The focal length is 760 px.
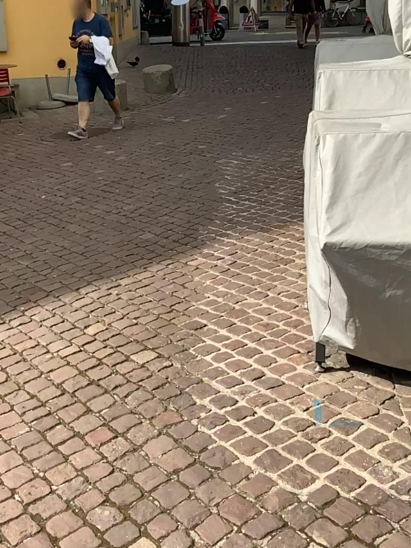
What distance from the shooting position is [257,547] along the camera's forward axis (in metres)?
2.07

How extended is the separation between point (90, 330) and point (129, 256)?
1055mm

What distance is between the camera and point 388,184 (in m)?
2.66

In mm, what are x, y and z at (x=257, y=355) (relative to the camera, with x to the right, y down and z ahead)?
(213, 336, 3113)

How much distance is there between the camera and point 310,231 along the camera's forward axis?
2611mm

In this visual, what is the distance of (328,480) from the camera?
2.31 meters

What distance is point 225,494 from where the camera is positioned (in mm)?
2300

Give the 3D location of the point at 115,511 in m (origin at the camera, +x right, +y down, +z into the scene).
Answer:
(-0.27, 0.71, 2.28)

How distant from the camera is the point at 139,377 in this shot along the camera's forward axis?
9.98 feet

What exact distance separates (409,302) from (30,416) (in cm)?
146

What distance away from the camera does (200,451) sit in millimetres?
2522

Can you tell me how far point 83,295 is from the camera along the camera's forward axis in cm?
395

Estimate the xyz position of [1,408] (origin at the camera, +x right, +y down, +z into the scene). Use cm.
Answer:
(-79, 52, 292)

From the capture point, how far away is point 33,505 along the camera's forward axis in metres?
2.34
